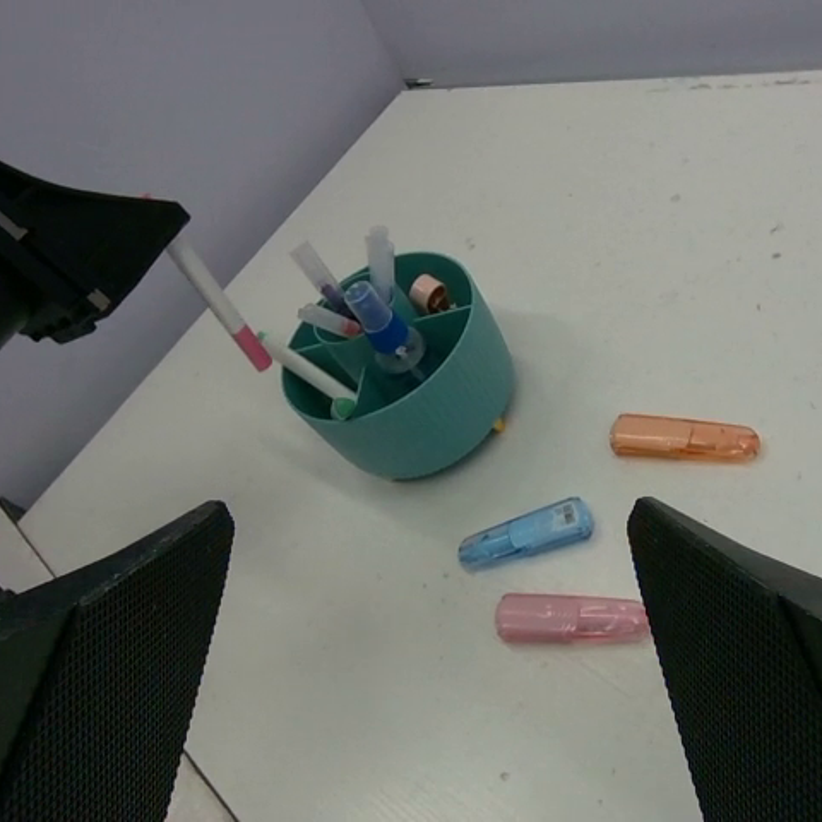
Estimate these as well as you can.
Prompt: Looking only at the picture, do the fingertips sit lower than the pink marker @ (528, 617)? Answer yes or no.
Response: No

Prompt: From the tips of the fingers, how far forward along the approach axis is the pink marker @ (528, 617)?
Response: 74 mm

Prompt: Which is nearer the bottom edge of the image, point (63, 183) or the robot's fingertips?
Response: The robot's fingertips

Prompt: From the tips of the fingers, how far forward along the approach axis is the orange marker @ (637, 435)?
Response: 174 mm

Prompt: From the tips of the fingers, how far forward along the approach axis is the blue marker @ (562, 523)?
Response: 127 mm

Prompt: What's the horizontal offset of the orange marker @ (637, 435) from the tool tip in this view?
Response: Right 124 mm

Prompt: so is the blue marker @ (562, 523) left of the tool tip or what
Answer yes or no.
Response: No

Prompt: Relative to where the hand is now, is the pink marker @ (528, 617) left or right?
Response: Right

